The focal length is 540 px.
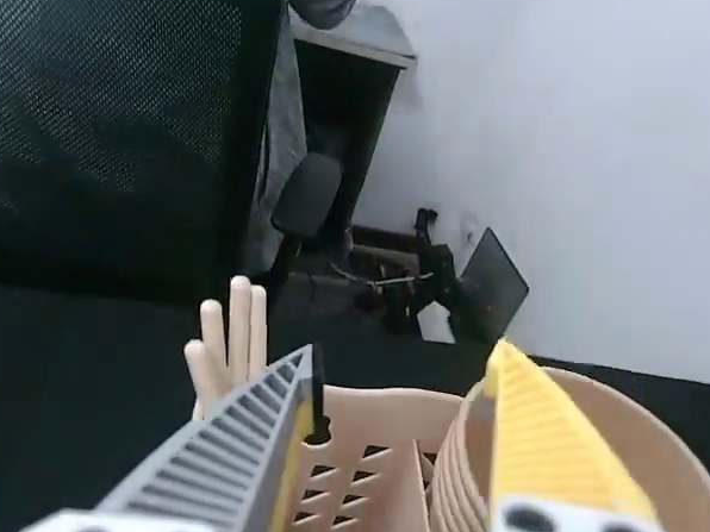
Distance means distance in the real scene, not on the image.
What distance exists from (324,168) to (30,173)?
375mm

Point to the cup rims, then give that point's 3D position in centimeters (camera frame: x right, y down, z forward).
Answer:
(662, 459), at (9.7, 6.1, 17.1)

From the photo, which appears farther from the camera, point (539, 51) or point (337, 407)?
point (539, 51)

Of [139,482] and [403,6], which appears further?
[403,6]

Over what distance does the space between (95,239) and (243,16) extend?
292 mm

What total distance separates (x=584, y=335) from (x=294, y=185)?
561 millimetres

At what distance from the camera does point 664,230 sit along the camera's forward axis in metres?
0.795

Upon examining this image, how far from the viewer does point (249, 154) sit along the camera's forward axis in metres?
0.512

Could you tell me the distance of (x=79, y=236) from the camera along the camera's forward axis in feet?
1.869

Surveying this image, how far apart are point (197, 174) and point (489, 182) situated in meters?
0.901

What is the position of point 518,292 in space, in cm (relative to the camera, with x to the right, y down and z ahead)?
(34.1, 5.4, 112.9)

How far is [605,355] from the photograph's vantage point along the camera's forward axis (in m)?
0.877

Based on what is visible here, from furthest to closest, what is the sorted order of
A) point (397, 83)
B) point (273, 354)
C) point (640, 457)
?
1. point (397, 83)
2. point (273, 354)
3. point (640, 457)

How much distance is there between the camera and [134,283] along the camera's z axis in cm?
61.6

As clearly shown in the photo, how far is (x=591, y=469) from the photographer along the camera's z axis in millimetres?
87

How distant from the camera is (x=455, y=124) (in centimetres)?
139.1

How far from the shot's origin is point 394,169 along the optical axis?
1476mm

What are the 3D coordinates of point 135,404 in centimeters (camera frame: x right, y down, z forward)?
(-13.4, 8.4, 33.0)
